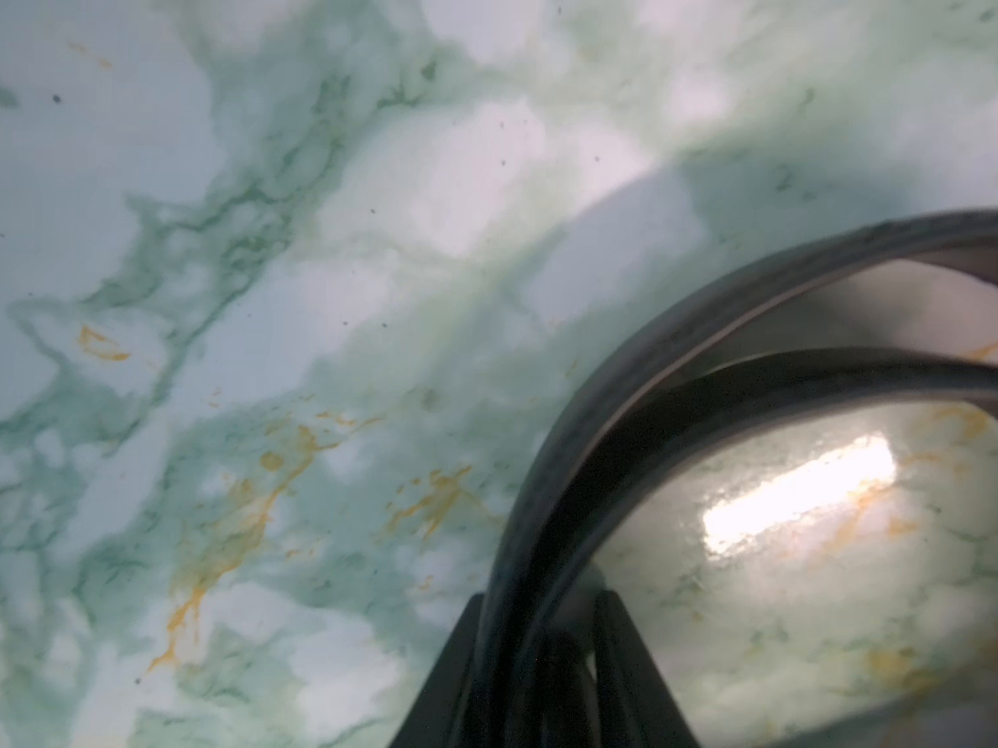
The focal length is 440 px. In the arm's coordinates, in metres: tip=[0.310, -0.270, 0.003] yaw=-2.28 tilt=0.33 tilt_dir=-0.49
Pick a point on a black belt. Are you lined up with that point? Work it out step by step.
Black belt: pixel (490, 716)
Spot straight below the gripper: (531, 619)
Error right in the picture ≈ -0.006 m
Error up in the picture ≈ -0.001 m
Picture right, in the arm's axes = (cos(yaw), sin(yaw)) = (cos(-2.28), sin(-2.28)) = (-0.651, -0.759)
Picture up, in the arm's axes = (-sin(yaw), cos(yaw)) = (0.759, -0.651)
Move = error right × picture right + error up × picture up = -0.006 × (-0.651, -0.759) + (-0.001) × (0.759, -0.651) = (0.003, 0.005) m
Goal = tip + move = (0.310, -0.270) + (0.003, 0.005) = (0.313, -0.265) m
Length of the move = √(0.003² + 0.005²) = 0.006 m
Lined up (within 0.02 m)? 0.006 < 0.02, so yes
